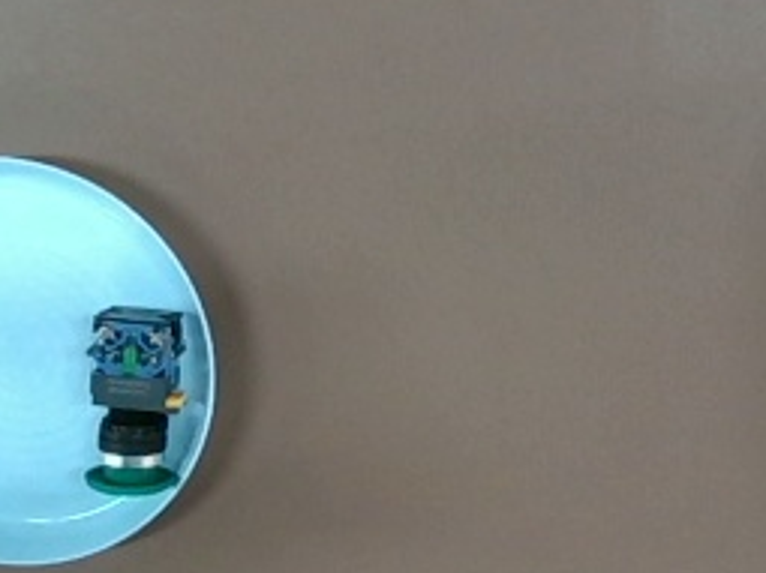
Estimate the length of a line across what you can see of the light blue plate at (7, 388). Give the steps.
Actual size ≈ 18.3 cm
Edge pixels: (7, 160), (7, 562)
Apparent size = 562 − 160 = 402 px
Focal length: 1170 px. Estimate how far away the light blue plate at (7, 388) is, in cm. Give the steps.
Distance from the camera = focal length × actual size / apparent size = 1170 × 18.3 / 402 = 53.3 cm
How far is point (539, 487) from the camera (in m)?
0.531
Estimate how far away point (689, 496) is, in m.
0.529
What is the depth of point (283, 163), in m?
0.506
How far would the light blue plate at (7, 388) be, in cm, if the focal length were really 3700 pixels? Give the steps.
Distance from the camera = focal length × actual size / apparent size = 3700 × 18.3 / 402 = 168.4 cm
